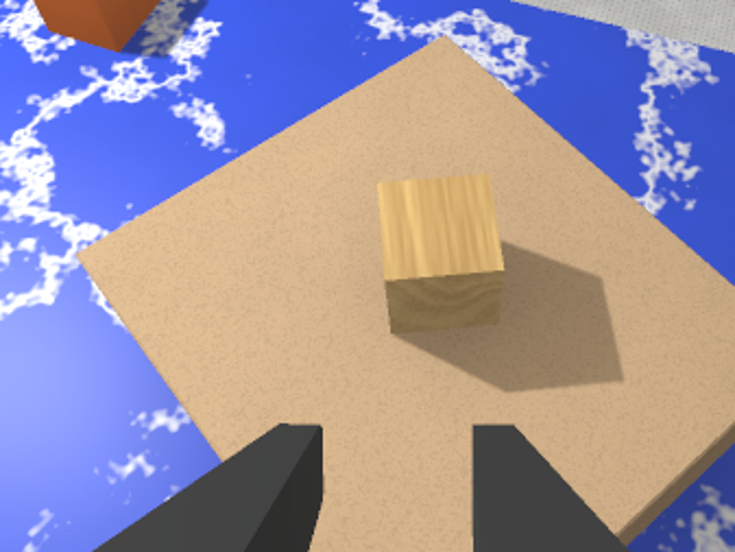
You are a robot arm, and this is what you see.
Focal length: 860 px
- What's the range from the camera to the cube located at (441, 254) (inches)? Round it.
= 9
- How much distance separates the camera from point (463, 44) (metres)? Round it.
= 0.41
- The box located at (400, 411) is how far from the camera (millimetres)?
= 238
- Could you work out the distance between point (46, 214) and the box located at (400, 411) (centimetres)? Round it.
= 21
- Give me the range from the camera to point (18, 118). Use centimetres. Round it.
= 41
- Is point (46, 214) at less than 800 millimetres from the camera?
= yes
